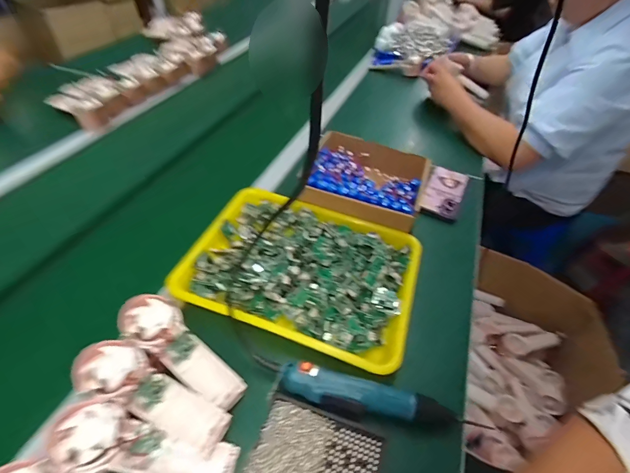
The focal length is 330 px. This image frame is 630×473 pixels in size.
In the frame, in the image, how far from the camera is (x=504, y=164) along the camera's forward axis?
810 mm

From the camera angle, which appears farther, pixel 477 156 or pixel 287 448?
pixel 477 156

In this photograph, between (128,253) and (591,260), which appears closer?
(128,253)

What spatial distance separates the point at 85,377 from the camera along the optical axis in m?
0.353

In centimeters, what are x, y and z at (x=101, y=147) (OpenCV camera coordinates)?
(-59.2, -24.6, 90.8)

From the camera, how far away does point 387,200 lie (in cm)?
55.5

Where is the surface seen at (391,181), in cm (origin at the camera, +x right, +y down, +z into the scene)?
(13.3, -9.6, 56.7)

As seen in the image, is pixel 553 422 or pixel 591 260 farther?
pixel 591 260

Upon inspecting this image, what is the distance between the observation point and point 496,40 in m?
1.154

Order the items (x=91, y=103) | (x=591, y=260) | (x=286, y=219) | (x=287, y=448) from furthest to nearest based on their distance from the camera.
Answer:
1. (x=591, y=260)
2. (x=91, y=103)
3. (x=286, y=219)
4. (x=287, y=448)

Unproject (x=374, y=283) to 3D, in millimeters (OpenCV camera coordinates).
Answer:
(86, 68, 474)

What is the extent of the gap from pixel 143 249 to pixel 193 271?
59.5cm

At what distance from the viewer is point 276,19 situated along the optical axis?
4.233 ft

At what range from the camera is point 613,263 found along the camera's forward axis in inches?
47.66

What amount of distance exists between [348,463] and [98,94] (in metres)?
0.897

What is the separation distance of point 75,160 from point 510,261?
125.7cm

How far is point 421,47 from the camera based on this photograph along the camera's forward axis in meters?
1.100

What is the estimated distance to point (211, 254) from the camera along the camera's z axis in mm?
510

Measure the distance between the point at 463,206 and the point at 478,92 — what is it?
473 mm

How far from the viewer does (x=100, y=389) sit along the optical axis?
349mm

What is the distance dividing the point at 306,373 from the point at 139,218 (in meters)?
0.802

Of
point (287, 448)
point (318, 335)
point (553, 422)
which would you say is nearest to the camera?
point (287, 448)

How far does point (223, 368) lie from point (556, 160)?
81.1 centimetres
